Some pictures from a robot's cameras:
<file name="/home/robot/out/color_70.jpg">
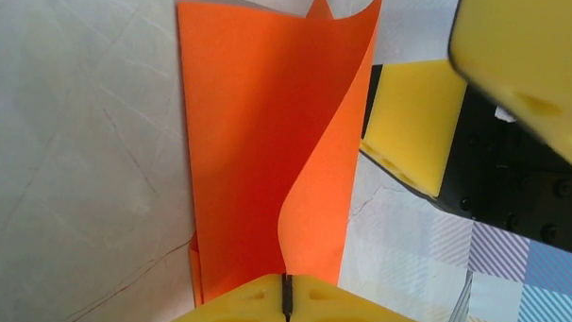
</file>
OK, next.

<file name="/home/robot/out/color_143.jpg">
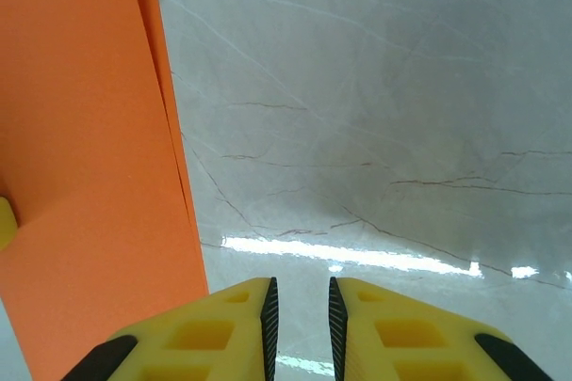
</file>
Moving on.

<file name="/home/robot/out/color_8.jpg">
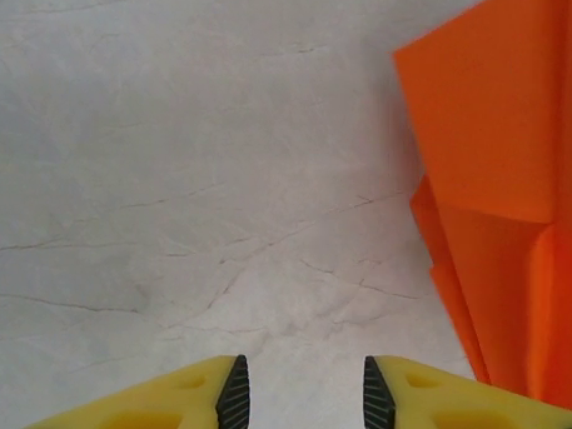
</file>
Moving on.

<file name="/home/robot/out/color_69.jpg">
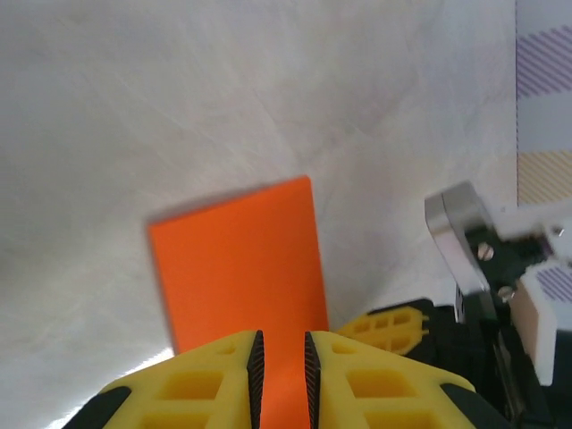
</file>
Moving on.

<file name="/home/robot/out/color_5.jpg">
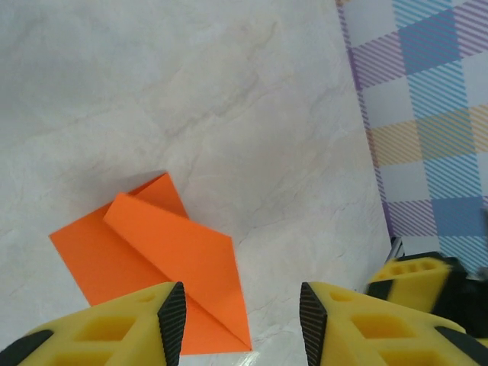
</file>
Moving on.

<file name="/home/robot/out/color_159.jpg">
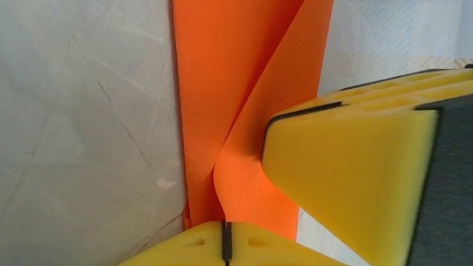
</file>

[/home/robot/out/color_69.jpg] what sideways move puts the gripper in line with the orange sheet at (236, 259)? left: 0.8 inches
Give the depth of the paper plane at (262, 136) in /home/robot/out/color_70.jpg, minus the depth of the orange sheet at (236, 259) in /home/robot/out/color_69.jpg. -2.3 inches
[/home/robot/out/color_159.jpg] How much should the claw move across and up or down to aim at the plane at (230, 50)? right: 0.0 inches and up: 1.8 inches
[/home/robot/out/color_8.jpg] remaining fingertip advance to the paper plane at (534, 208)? approx. 3.9 inches
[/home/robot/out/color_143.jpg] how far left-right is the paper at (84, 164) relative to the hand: left: 3.2 inches
